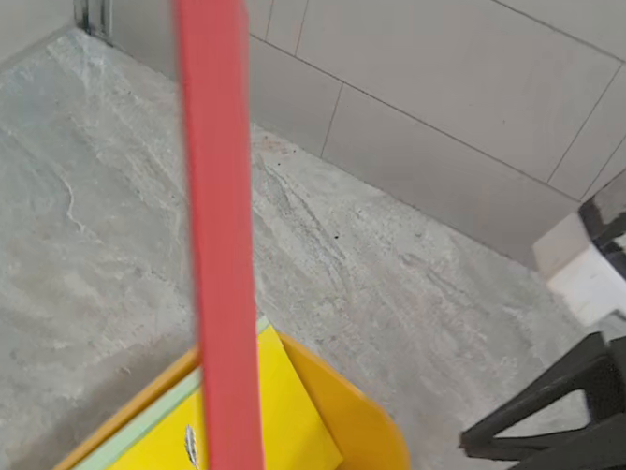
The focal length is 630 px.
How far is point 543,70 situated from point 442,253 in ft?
0.624

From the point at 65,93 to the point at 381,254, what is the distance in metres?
0.346

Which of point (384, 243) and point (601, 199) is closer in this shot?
point (601, 199)

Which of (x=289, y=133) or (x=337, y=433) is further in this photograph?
(x=289, y=133)

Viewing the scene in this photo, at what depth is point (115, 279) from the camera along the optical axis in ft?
1.656

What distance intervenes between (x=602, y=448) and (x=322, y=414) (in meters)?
0.219

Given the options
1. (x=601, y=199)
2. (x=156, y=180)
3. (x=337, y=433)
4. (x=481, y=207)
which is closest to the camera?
(x=601, y=199)

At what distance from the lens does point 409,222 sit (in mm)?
656

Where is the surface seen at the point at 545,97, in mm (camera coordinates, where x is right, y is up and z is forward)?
(227, 118, 679)

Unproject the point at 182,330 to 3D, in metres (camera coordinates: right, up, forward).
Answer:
(-0.104, -0.073, 0.488)

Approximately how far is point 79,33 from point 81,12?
0.032 m

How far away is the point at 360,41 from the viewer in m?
0.730

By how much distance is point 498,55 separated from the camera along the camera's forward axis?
681mm

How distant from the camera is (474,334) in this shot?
57.3cm

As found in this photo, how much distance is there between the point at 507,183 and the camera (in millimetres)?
733

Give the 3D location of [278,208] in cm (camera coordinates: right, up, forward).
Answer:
(-3.6, 1.8, 61.7)

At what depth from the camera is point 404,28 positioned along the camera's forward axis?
27.73 inches

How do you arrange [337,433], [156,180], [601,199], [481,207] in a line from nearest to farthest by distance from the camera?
1. [601,199]
2. [337,433]
3. [156,180]
4. [481,207]

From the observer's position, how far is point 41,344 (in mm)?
445

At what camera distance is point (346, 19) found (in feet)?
2.375

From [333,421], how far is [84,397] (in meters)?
0.178

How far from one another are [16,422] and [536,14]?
1.845 feet
